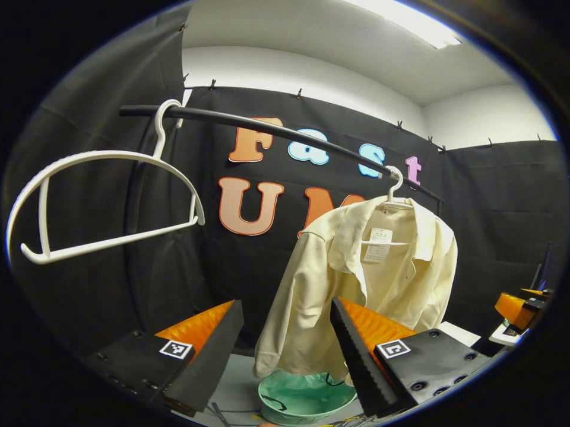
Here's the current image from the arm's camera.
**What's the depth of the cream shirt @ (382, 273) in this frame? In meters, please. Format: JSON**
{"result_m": 0.362}

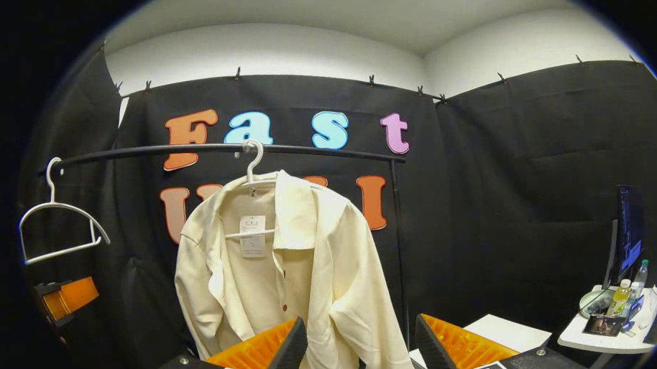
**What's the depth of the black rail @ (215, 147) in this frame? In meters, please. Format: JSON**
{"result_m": 0.415}

